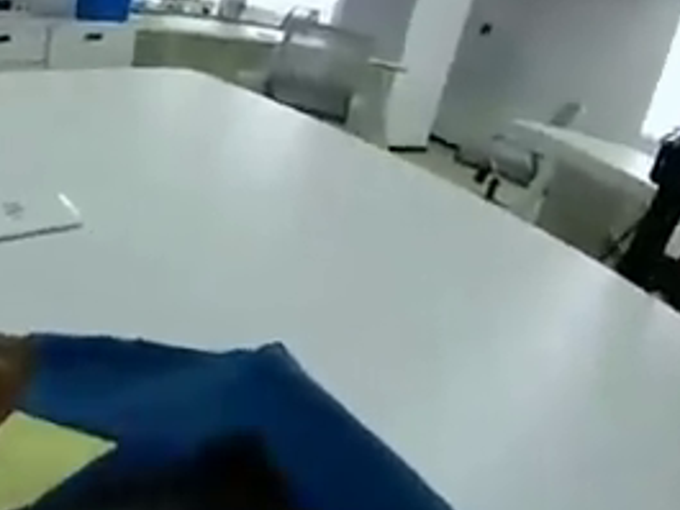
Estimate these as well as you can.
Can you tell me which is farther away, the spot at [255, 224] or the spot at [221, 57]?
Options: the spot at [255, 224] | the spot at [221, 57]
the spot at [221, 57]
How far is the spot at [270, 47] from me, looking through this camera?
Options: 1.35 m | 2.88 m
2.88 m
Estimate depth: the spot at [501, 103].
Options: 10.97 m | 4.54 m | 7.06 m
4.54 m
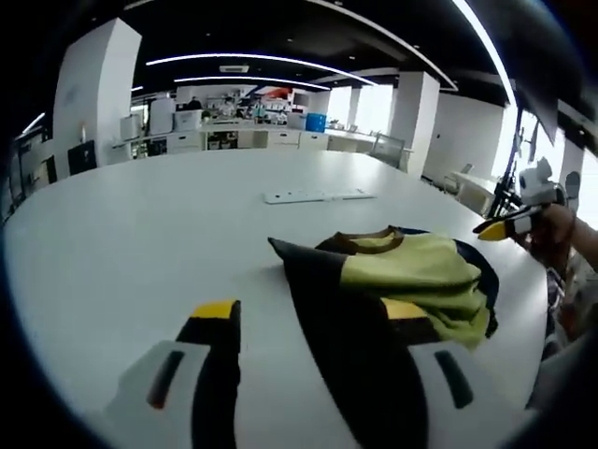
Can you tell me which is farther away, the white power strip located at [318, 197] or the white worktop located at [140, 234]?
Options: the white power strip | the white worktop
the white power strip
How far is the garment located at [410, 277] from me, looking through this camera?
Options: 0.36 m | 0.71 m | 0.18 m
0.18 m
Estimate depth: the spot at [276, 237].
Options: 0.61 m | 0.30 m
0.30 m
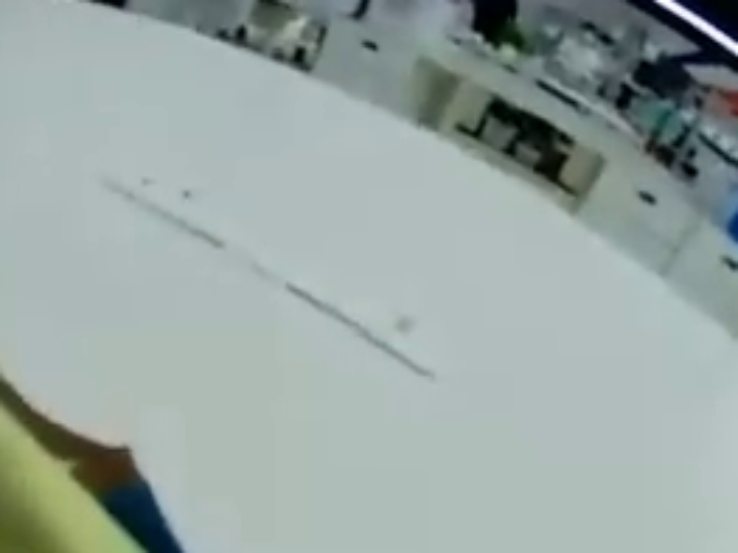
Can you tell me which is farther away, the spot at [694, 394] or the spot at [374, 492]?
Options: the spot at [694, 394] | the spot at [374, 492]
the spot at [694, 394]
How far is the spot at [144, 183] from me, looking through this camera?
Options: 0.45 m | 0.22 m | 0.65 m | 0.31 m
0.45 m
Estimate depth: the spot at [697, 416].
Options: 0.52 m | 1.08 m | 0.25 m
0.52 m
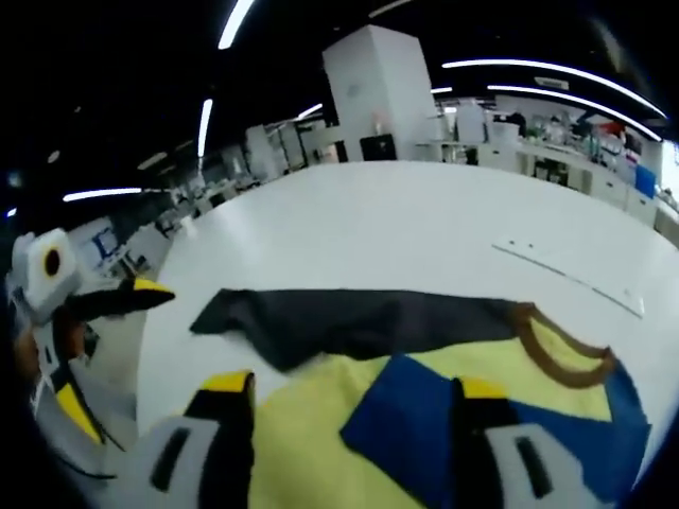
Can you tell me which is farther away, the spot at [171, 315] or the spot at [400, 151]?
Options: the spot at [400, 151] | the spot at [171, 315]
the spot at [400, 151]
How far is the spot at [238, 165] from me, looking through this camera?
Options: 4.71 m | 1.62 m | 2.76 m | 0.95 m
4.71 m
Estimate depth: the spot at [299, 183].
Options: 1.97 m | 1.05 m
1.05 m
